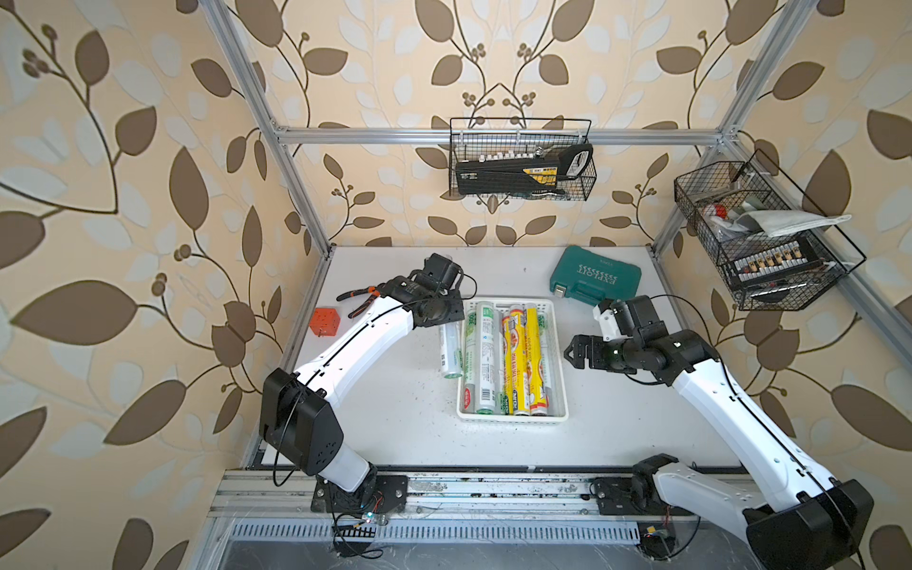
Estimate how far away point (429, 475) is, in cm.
78.4
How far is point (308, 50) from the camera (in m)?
0.796
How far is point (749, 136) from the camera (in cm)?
87.0
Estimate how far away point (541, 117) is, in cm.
90.3
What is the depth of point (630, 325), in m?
0.608
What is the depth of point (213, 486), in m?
0.765
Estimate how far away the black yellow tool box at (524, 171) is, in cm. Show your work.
Real size ≈ 9.5 cm
Endpoints: (522, 151), (526, 191)
Size in the image = √((526 − 522)² + (191 − 151)²) = 40 px
Focal length ≈ 350 px
Depth = focal length × real size / size in the image = 350 × 9.5 / 40 = 83.1 cm
